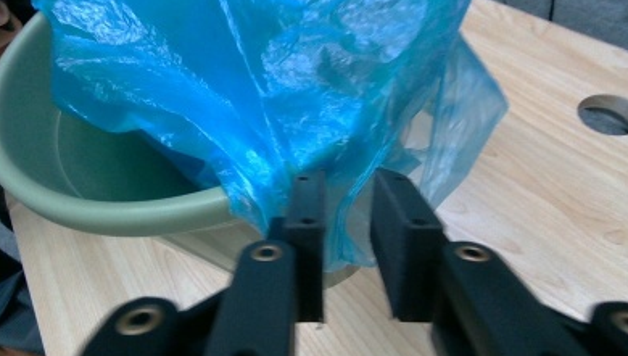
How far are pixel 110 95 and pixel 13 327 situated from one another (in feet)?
1.16

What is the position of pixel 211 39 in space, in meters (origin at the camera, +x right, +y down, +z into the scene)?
(-0.048, -0.065, 0.165)

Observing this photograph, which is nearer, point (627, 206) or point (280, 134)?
point (280, 134)

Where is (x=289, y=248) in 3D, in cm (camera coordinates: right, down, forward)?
(-0.5, 1.4, 7.1)

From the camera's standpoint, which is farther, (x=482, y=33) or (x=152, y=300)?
(x=482, y=33)

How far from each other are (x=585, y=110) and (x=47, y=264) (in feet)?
1.78

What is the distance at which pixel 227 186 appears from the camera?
124mm

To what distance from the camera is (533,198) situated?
28.9cm

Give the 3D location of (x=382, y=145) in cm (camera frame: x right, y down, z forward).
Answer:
(2.6, -1.2, 13.2)

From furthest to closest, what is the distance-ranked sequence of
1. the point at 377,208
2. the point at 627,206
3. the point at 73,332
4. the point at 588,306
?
the point at 73,332, the point at 627,206, the point at 588,306, the point at 377,208

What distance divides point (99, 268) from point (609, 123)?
494mm

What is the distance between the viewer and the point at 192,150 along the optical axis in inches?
5.56

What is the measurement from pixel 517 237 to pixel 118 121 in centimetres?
28.6

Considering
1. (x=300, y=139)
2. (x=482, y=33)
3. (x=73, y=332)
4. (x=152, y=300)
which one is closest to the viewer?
(x=152, y=300)

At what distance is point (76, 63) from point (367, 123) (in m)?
0.13

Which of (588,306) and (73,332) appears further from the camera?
(73,332)

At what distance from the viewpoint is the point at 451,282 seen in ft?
0.21

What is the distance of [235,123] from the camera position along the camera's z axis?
14.5cm

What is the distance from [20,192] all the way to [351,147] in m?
0.15

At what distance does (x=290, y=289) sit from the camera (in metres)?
0.06

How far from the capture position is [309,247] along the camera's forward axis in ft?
0.25

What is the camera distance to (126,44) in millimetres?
162

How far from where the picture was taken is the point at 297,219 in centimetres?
7.7
